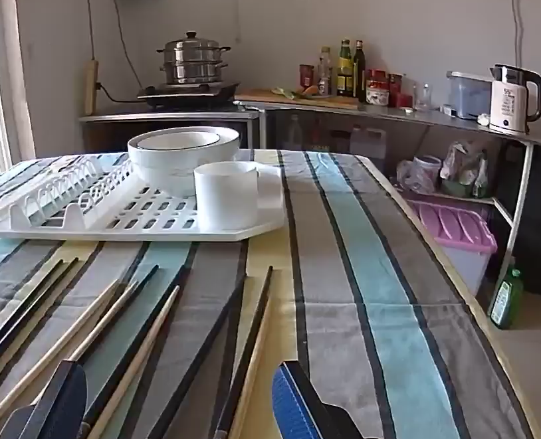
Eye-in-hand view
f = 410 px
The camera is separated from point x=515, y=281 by 135.4 cm.
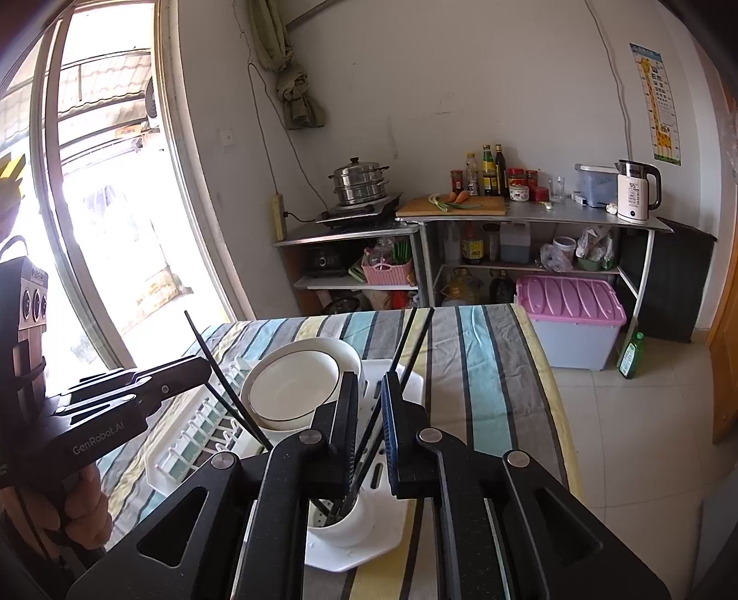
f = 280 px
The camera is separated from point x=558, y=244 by 111.1 cm.
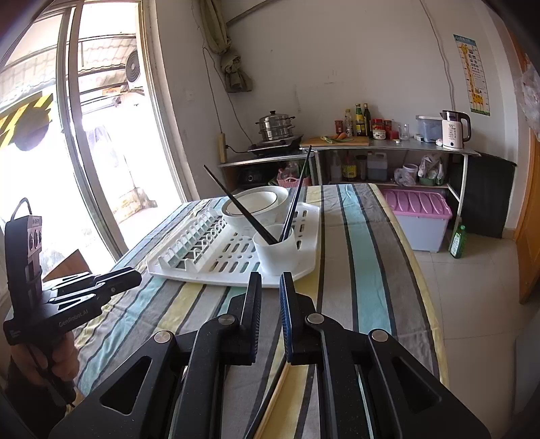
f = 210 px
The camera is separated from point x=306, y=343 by 6.9 cm.
